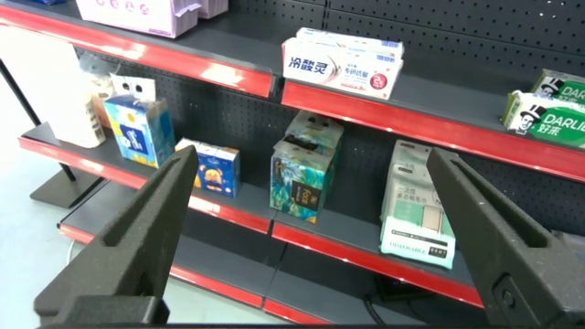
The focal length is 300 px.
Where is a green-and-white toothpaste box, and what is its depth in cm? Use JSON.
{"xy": [543, 118], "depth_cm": 44.4}
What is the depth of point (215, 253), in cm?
107.1
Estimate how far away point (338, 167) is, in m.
0.95
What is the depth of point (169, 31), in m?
0.56
